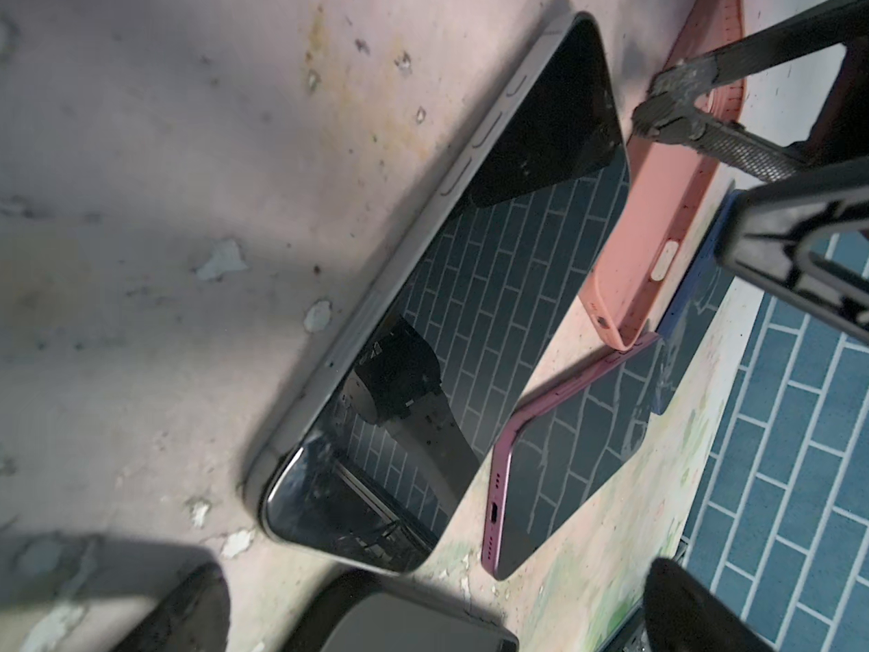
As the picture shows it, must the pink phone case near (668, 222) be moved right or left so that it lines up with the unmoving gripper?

Left

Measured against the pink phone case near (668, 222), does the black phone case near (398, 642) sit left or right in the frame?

Left

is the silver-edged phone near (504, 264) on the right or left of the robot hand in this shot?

Right

